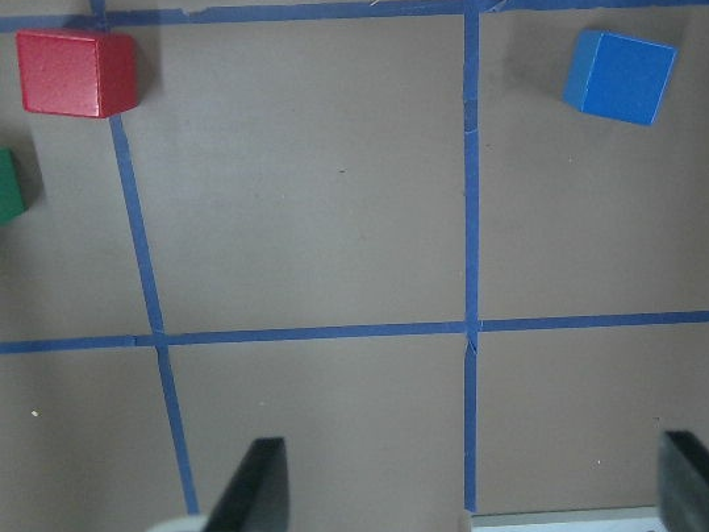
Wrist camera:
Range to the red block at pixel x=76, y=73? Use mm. approx. 367 mm
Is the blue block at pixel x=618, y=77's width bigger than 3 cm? yes
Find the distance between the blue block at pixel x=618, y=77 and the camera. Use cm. approx. 37.5 cm
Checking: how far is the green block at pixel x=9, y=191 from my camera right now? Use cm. approx. 42.7 cm
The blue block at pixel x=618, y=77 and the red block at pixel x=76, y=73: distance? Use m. approx. 0.328 m
